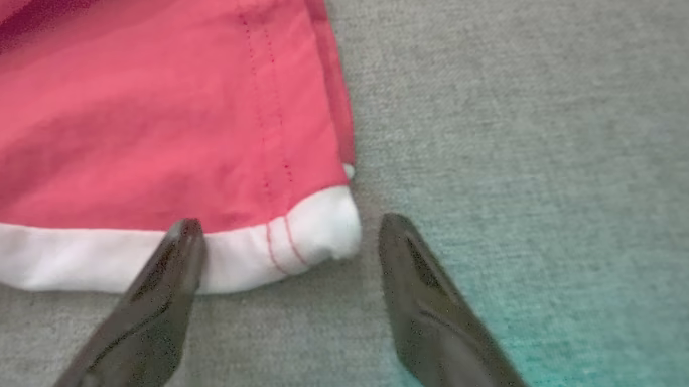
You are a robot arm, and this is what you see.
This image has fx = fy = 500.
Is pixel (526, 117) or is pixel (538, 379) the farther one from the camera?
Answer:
pixel (526, 117)
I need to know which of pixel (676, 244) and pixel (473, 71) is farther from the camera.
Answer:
Pixel (473, 71) is further.
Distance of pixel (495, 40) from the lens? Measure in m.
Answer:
The depth is 0.132 metres.
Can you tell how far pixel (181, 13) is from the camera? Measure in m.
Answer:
0.138 metres, roughly.
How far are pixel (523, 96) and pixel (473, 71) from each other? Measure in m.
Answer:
Best guess: 0.013 metres.
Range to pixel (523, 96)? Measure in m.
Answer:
It's roughly 0.122 metres from the lens.
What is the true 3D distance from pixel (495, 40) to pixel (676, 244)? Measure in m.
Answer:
Around 0.062 metres.
